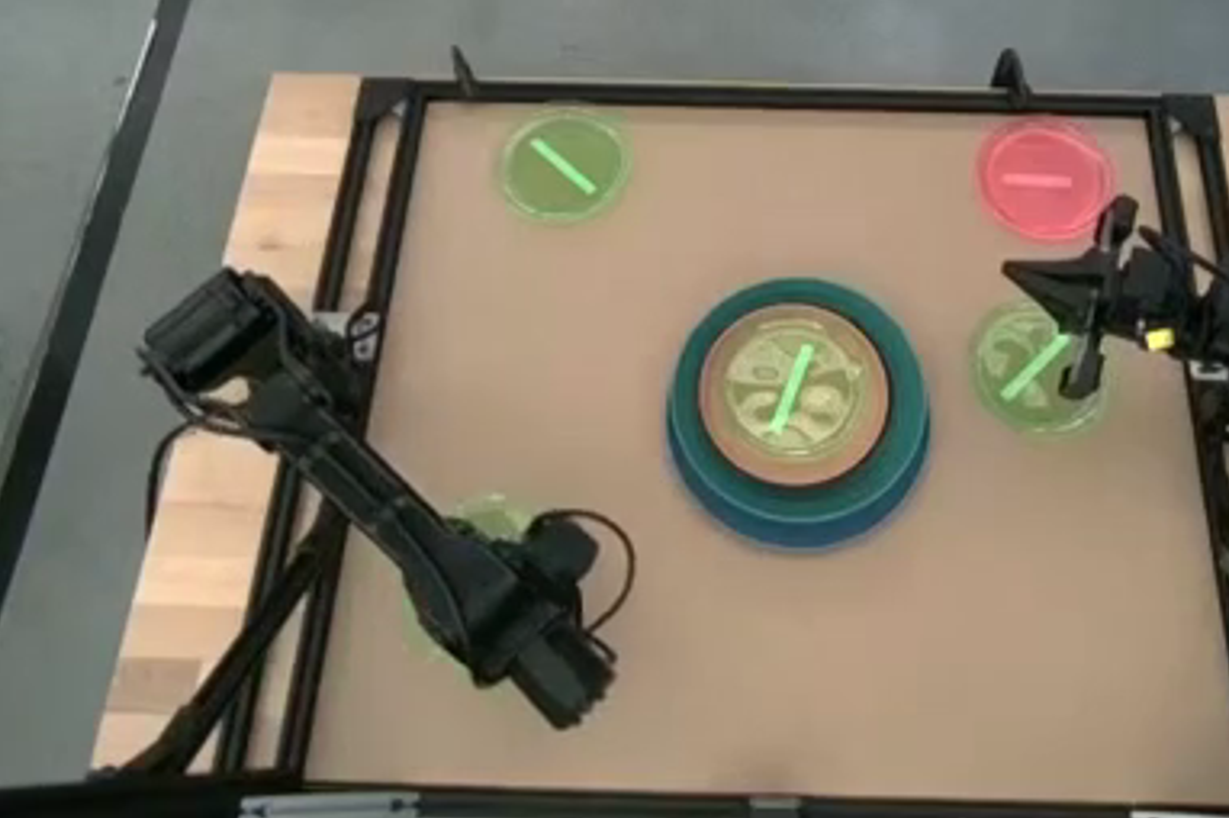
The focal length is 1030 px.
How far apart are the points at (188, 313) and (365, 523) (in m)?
0.179
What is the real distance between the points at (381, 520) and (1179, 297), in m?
0.652
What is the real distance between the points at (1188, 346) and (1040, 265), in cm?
14.0
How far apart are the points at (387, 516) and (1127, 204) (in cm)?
64.7
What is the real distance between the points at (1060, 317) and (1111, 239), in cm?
8.3
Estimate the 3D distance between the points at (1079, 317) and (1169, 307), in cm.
7.8
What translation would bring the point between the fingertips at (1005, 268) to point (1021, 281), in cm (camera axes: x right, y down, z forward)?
1.2, 1.1, -0.7
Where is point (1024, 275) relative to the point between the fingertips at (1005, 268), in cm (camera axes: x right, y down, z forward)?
1.4, 0.6, -1.0
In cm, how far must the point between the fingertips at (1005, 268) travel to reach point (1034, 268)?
2.5
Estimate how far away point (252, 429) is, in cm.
63.6
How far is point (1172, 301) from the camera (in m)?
0.870
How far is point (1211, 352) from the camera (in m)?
0.870
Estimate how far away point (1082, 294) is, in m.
0.872
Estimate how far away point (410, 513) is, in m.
0.682
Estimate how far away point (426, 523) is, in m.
0.687
